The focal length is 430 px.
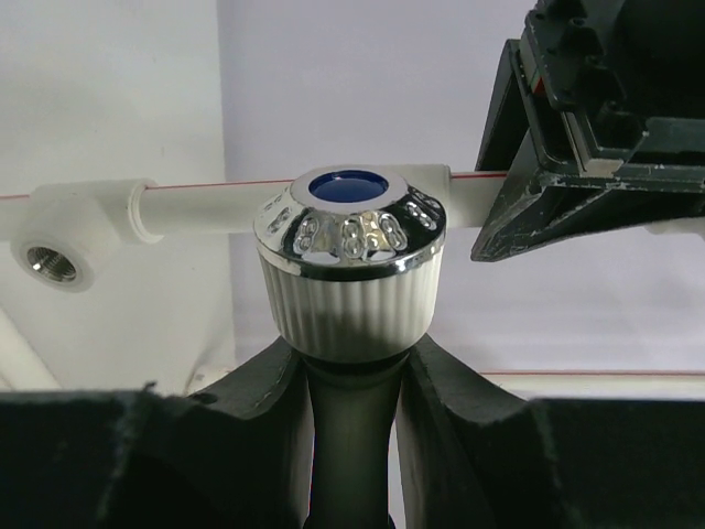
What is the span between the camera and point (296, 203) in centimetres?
8.7

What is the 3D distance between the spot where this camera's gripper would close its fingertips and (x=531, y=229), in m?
0.082

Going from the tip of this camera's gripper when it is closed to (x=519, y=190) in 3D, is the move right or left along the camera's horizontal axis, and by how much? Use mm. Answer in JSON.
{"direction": "right", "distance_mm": 57}

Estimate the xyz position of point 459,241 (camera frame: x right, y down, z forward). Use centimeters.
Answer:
(16.8, -4.2, 70.7)

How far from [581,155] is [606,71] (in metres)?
0.022

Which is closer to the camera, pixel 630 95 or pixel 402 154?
pixel 630 95

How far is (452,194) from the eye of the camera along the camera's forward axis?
0.576ft

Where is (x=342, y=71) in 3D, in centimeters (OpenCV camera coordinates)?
(-2.5, -31.6, 69.1)

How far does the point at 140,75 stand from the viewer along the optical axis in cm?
47.9

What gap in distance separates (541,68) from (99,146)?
1.394 ft

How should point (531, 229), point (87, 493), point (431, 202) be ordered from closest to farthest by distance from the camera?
1. point (87, 493)
2. point (431, 202)
3. point (531, 229)

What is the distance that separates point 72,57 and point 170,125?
160 mm

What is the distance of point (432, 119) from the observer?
26.86 inches

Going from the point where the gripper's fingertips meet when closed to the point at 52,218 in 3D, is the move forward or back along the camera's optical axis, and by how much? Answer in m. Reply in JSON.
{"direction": "forward", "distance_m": 0.027}

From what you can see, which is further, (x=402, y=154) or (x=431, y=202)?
(x=402, y=154)

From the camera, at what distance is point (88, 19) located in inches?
15.83

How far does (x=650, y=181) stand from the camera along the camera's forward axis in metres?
0.121

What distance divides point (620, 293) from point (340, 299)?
74.1 centimetres

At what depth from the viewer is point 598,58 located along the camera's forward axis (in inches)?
4.51

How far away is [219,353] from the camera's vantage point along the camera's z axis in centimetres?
68.9

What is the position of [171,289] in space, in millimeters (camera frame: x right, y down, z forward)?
(-240, 28, 553)

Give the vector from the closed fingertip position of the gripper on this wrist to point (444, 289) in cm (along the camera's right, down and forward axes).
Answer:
(14.6, 1.9, 57.1)

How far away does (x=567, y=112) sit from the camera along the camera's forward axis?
120 mm

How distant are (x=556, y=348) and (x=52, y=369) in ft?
2.258

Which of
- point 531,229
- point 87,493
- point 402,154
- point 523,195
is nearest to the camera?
point 87,493

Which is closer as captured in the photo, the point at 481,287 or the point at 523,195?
the point at 523,195

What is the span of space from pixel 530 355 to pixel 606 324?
0.427 ft
